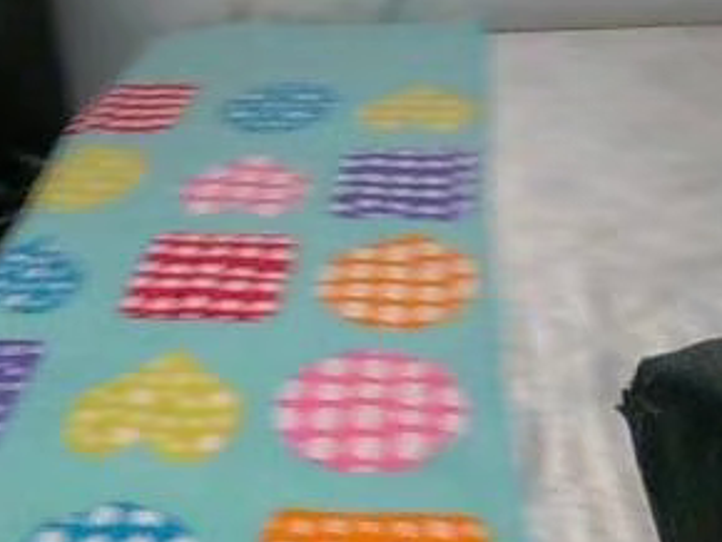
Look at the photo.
width of the yellow heart @ (173,406): 0.119 metres
the yellow heart @ (173,406) distance to camera: 0.715 metres
